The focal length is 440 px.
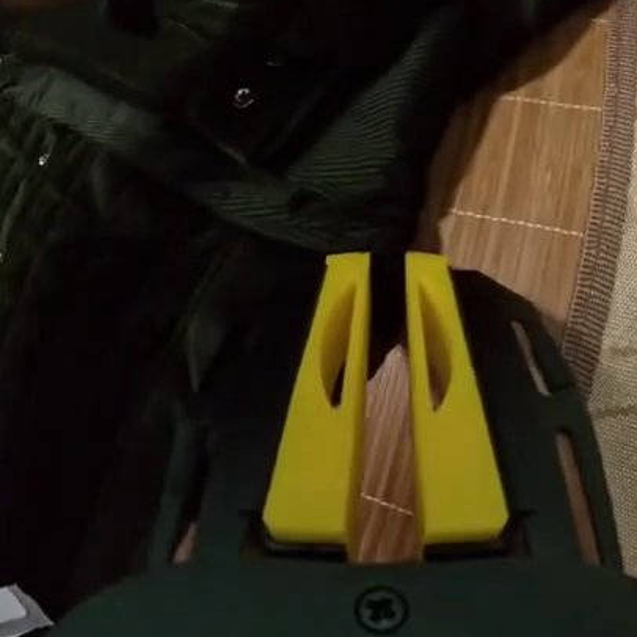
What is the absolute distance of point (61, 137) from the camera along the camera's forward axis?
0.890ft

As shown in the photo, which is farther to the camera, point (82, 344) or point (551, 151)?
point (82, 344)

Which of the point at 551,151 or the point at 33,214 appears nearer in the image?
the point at 551,151

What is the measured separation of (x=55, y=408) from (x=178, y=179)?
16.0 cm

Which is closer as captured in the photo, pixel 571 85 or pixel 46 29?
pixel 571 85

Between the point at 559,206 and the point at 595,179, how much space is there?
21 mm

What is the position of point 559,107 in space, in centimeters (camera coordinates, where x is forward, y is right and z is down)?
(16.9, 11.1, -9.9)

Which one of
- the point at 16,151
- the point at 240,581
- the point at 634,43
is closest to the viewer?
the point at 240,581

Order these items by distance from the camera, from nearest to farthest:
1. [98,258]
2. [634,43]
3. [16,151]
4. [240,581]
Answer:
1. [240,581]
2. [634,43]
3. [98,258]
4. [16,151]

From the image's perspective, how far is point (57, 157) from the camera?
27.0cm

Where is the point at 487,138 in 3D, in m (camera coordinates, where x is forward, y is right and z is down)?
(0.185, 0.078, -0.085)

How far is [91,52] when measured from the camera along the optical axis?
10.59 inches

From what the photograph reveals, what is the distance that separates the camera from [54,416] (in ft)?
0.824

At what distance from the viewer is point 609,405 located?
15.0 cm

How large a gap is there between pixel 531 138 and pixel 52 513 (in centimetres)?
35.8

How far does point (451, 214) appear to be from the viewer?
190 mm

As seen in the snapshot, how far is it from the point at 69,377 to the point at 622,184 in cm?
30.9

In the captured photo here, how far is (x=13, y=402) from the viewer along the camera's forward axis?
0.900ft

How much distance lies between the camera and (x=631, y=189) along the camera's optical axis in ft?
0.498

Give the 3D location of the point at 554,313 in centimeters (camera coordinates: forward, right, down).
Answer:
(16.5, 9.8, -0.1)

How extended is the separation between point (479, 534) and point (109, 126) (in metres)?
0.291

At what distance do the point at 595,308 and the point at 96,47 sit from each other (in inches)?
14.12

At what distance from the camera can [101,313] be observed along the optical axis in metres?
0.236
